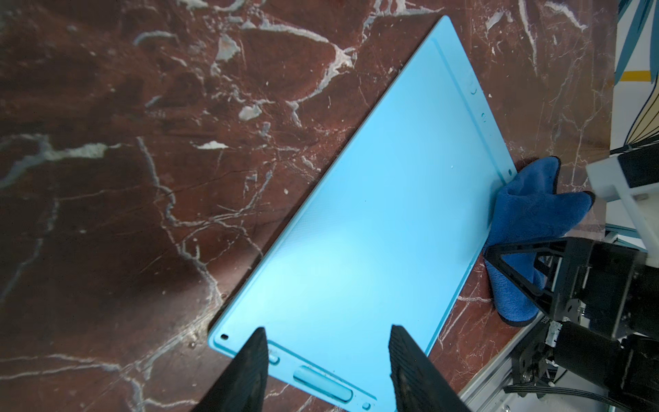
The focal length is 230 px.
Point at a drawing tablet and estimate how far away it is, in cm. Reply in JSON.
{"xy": [374, 221], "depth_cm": 18.2}
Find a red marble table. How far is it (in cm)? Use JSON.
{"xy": [106, 179], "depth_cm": 10.8}
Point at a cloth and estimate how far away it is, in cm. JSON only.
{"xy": [527, 213], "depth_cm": 23.6}
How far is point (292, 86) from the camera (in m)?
0.143
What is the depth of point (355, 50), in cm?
16.1
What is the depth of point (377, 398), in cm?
20.4
